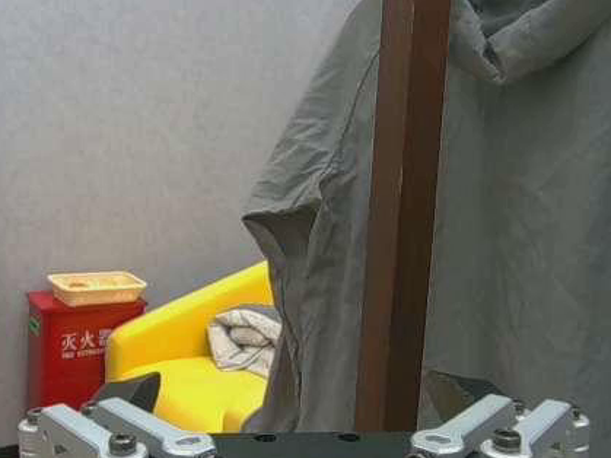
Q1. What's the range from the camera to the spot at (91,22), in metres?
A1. 1.69

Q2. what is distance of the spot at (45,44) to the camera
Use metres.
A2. 1.61

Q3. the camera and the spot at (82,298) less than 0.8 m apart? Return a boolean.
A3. false

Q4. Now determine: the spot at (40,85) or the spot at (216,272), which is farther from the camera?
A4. spot at (216,272)

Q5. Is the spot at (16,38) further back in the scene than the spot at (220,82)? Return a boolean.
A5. false

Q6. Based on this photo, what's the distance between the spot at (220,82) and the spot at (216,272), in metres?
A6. 0.67

